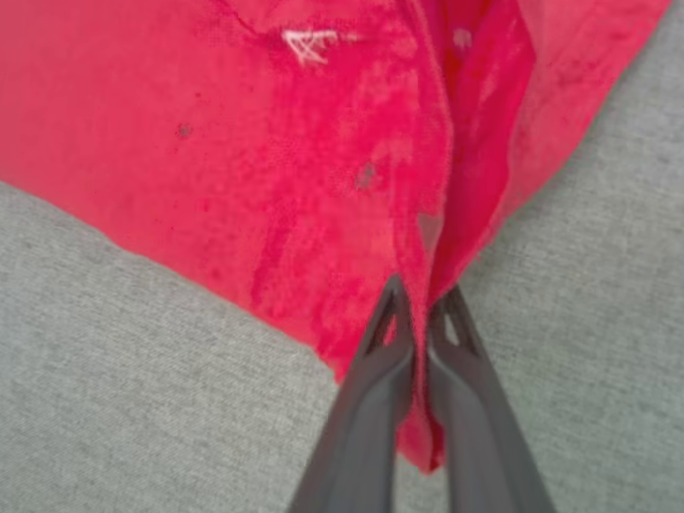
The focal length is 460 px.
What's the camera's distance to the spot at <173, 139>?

roughly 154 mm

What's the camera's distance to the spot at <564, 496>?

roughly 115 mm

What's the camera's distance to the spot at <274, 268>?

roughly 140 mm

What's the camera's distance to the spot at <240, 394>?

roughly 141 mm

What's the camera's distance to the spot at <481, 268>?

roughly 126 mm

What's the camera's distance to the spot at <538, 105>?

roughly 123 mm

